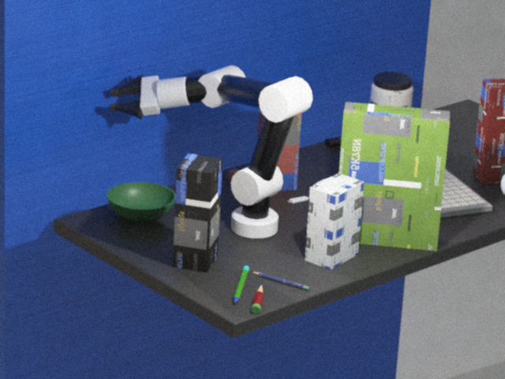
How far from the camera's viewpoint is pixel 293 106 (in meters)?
3.54

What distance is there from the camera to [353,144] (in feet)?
11.83

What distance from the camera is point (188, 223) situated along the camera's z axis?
11.502 feet

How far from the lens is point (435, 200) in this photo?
11.915 feet

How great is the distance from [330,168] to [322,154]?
0.254 feet

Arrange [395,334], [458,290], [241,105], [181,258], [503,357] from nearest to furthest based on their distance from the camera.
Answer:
[181,258] → [241,105] → [395,334] → [503,357] → [458,290]

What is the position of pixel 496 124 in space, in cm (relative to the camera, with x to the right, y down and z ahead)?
(50.1, -13.4, 393.5)

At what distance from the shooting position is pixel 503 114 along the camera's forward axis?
3.93 m

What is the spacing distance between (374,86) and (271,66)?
0.24m

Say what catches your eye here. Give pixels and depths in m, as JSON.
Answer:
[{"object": "pencil", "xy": [282, 280], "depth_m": 3.509}, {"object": "box", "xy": [397, 171], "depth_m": 3.617}]

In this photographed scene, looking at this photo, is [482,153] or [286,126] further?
[482,153]

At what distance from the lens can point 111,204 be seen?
3.71 m

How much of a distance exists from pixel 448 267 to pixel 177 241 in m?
2.24

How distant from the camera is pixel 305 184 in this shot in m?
3.94

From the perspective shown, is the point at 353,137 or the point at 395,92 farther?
the point at 395,92

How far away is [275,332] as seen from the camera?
177.50 inches

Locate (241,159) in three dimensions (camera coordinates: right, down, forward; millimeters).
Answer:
(-24, -67, 4234)

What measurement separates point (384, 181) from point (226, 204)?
363mm
